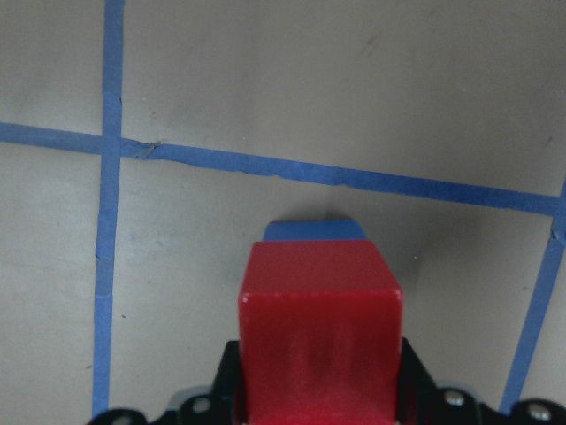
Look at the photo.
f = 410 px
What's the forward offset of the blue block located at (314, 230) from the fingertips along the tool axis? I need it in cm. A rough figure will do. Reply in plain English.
Measured along the approach axis, the fingertips are short of the blue block located at (314, 230) by 5 centimeters.
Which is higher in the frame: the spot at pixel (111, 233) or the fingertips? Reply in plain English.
The spot at pixel (111, 233) is higher in the frame.
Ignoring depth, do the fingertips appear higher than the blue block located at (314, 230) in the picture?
No.
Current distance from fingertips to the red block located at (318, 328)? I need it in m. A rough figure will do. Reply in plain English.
The red block located at (318, 328) sits 0.04 meters from the gripper's fingertips.
